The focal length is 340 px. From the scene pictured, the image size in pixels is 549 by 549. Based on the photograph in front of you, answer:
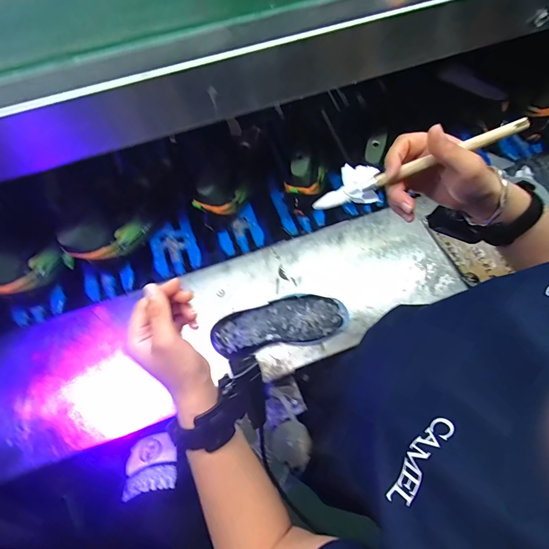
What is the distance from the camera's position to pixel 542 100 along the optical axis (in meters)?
0.79

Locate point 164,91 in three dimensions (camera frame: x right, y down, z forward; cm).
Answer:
(-11.2, -18.5, 34.4)

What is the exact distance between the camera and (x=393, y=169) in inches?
12.56

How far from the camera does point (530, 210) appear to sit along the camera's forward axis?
0.34 meters

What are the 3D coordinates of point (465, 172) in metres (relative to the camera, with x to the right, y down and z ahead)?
(0.169, -0.090, 0.301)

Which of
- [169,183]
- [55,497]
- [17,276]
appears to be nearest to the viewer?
[17,276]

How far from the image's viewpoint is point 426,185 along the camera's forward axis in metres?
0.35

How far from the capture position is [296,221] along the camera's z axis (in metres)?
0.74

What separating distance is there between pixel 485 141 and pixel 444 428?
0.787ft

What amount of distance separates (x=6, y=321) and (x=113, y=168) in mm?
366

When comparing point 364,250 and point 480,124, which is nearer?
point 364,250

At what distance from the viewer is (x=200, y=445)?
298mm

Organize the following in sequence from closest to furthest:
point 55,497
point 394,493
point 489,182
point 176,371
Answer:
point 394,493, point 176,371, point 489,182, point 55,497

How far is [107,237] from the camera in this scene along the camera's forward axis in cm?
62.7

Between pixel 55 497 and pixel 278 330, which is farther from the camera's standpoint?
pixel 55 497

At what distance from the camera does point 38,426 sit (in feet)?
1.87

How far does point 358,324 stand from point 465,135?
0.57 m

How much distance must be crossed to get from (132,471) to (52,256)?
0.46m

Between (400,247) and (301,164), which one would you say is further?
(400,247)

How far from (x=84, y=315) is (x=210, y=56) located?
50.7 centimetres

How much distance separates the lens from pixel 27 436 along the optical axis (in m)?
0.56

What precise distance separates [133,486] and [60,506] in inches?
11.22

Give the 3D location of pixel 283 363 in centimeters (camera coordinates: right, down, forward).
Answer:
(1.6, 15.8, 60.4)
